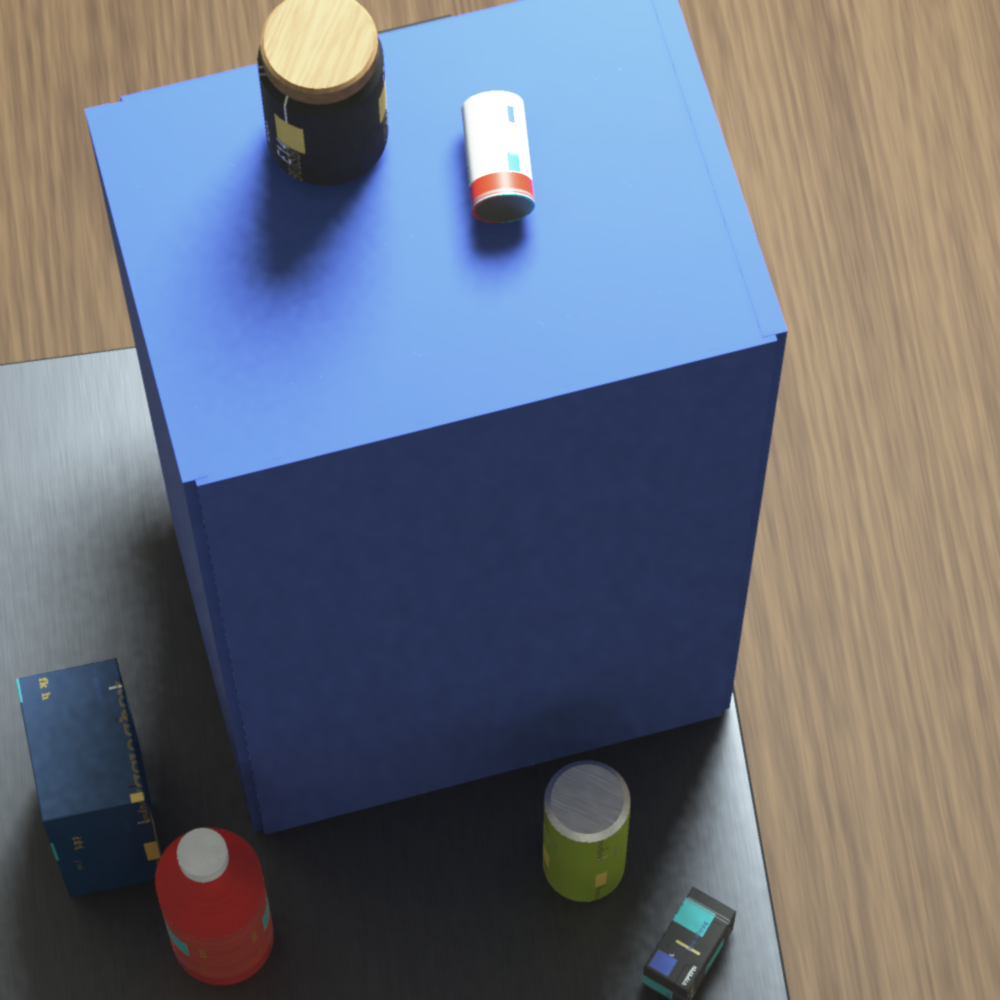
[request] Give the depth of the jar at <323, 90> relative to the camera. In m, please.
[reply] 1.95m.
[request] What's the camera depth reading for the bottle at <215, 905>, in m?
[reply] 2.35m.
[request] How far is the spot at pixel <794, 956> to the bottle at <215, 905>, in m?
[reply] 0.87m.
